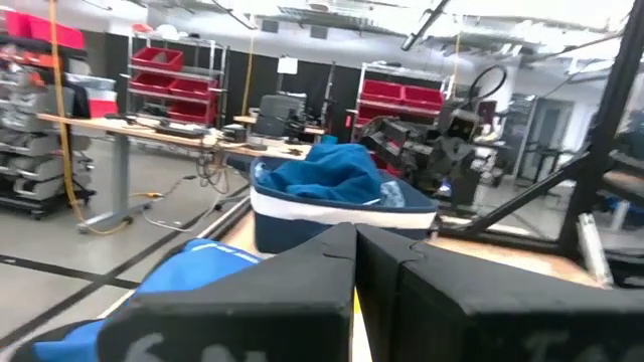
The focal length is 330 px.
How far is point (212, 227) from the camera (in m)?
0.58
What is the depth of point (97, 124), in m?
2.02
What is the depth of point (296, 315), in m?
0.04
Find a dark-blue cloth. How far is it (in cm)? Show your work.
Location: (336, 175)
Edges: (282, 164), (379, 176)
Span in the image = √((379 - 282)² + (176 - 164)²) = 98 px
Physical span ≈ 16.1 cm
Distance from the camera = focal length × physical span / span in the image = 330 × 16.1 / 98 = 54.2 cm
